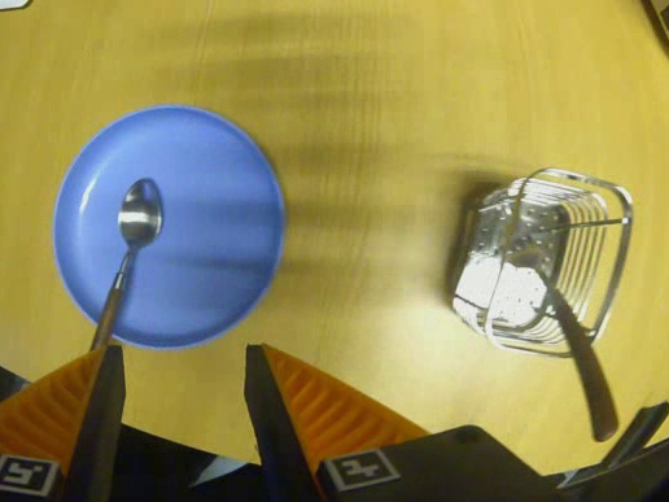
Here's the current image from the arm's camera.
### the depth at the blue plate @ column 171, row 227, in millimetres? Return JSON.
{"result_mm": 313}

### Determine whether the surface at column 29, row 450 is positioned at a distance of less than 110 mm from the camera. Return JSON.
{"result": true}

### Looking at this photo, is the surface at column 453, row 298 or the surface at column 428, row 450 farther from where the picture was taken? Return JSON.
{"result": "surface at column 453, row 298"}

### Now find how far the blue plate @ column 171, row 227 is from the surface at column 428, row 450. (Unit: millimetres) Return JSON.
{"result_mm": 282}

